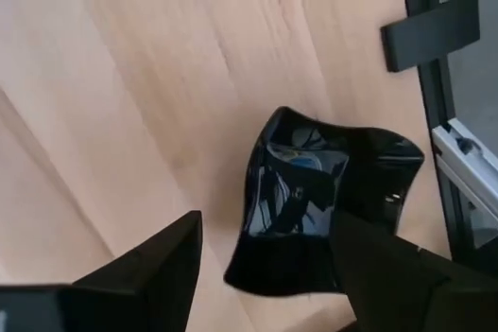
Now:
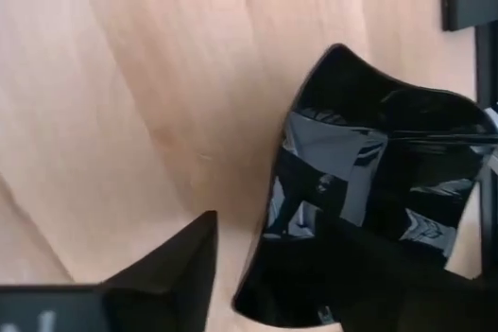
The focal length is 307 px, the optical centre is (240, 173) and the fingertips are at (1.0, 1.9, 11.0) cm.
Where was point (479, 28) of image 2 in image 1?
[421, 67]
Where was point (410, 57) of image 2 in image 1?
[362, 94]
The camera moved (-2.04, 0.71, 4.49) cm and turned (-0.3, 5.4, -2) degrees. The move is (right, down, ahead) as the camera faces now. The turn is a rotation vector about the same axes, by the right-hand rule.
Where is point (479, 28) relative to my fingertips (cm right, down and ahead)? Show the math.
Match in image 1: (421, 67)
Lens distortion: small
With the camera's turn undone = (421, 67) rotated by (0.3, -5.4, 2) degrees = (388, 76)
Shift in x = 388 - 479 = -91 px
Pixels from centre = 388 - 240 = 148 px
Depth = (focal length * move right - pixels from centre * move ahead) / shift = (307 * (-2.04) - 148 * 4.49) / (-91) = (-626.28 - 664.52) / (-91) = -1290.8 / (-91) = 14.2 cm
Right of the camera: about 11.2 cm
Down from the camera: about -6.8 cm
From the fingertips = (right, down, depth) - fingertips = (11.2, -6.8, 14.2) - (1.0, 1.9, 11.0) = (10.2, -8.7, 3.2) cm
Is that point where the fingertips would close? no
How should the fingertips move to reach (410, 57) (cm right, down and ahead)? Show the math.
Match in image 1: (362, 94)
Lens distortion: small
With the camera's turn undone = (362, 94) rotated by (0.3, -5.4, 2) degrees = (332, 99)
Shift in x = 332 - 410 = -78 px
Pixels from centre = 332 - 240 = 92 px
Depth = (focal length * move right - pixels from centre * move ahead) / shift = (307 * (-2.04) - 92 * 4.49) / (-78) = (-626.28 - 413.08) / (-78) = -1039.36 / (-78) = 13.3 cm
Right of the camera = (x - centre x) * depth / focal length = (410 - 240) * 13.3 / 307 = 7.4 cm
Down from the camera = (y - centre y) * depth / focal length = (57 - 173) * 13.3 / 307 = -5.0 cm
From the fingertips = (right, down, depth) - fingertips = (7.4, -5.0, 13.3) - (1.0, 1.9, 11.0) = (6.4, -6.9, 2.3) cm
Is that point where the fingertips would close? no
